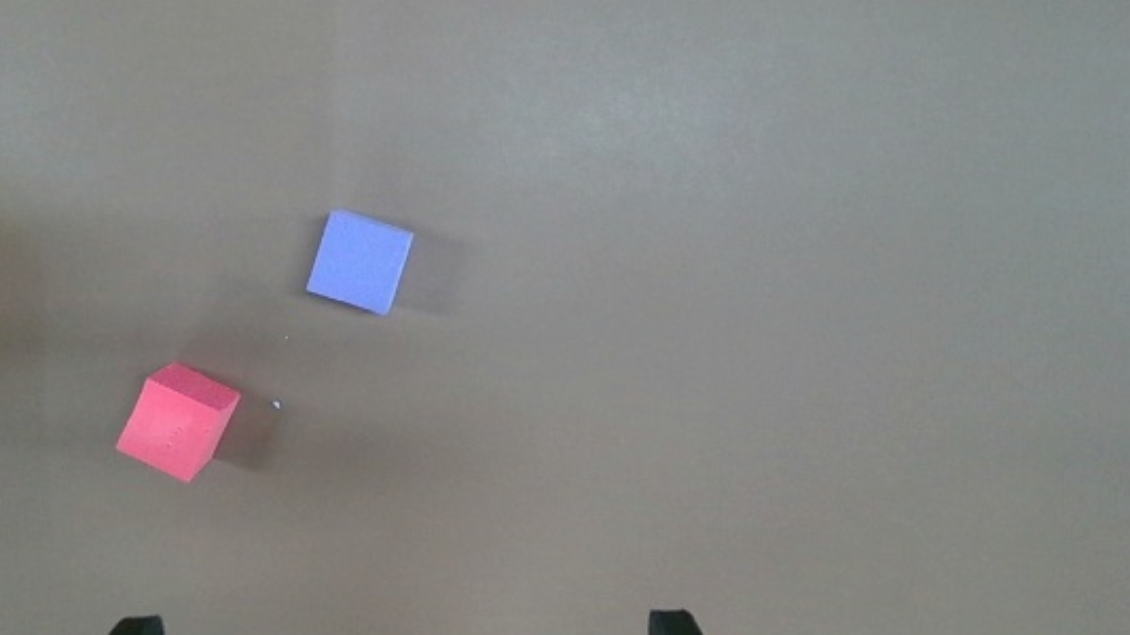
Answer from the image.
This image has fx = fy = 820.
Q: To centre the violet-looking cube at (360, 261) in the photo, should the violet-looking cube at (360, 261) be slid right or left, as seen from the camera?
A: right
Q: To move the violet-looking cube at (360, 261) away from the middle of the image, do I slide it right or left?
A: left
